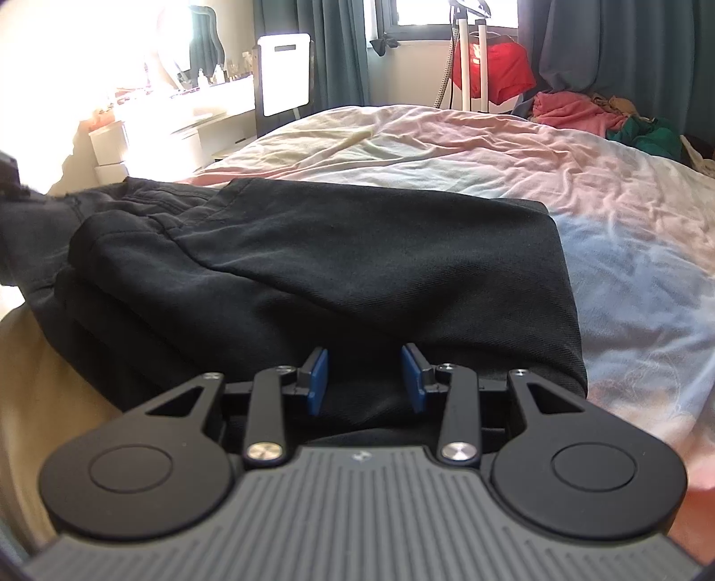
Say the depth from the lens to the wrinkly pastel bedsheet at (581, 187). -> about 37 cm
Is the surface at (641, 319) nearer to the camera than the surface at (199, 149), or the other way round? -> the surface at (641, 319)
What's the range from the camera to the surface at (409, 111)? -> about 56 cm
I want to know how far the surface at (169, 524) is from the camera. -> about 3 cm
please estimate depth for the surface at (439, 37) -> about 135 cm
